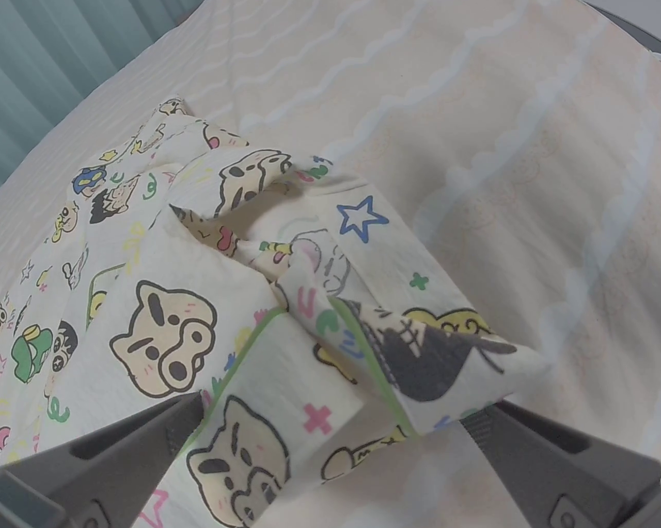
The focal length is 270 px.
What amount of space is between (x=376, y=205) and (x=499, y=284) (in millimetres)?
69

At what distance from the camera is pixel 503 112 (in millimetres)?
144

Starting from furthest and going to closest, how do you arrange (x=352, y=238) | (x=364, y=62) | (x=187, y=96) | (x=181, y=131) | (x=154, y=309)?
1. (x=187, y=96)
2. (x=364, y=62)
3. (x=181, y=131)
4. (x=352, y=238)
5. (x=154, y=309)

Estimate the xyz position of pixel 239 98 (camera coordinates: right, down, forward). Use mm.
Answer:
(-87, -161, 224)

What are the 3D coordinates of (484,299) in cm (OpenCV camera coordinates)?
(6.4, 1.5, 10.2)

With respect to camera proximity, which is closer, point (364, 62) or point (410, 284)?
point (410, 284)

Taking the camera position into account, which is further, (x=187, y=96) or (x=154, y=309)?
(x=187, y=96)

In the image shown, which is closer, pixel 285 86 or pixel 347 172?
pixel 347 172

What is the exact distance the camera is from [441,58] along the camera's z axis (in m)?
0.18

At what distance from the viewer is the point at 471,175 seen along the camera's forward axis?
0.430ft

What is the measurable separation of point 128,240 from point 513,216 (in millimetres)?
228

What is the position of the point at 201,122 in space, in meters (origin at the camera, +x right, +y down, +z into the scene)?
(-0.096, -0.105, 0.172)

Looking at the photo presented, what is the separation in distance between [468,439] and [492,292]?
0.06 meters

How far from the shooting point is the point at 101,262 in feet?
0.48

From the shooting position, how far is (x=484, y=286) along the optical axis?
0.342ft

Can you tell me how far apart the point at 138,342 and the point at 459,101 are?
0.23m

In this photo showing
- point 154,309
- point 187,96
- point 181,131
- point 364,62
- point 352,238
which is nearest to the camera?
point 154,309

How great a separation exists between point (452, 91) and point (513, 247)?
0.13 metres

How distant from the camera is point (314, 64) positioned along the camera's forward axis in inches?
8.66

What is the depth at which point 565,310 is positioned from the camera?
93 millimetres

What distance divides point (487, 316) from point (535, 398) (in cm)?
3.8

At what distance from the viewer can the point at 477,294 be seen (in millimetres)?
104

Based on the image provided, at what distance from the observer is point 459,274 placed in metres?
0.11
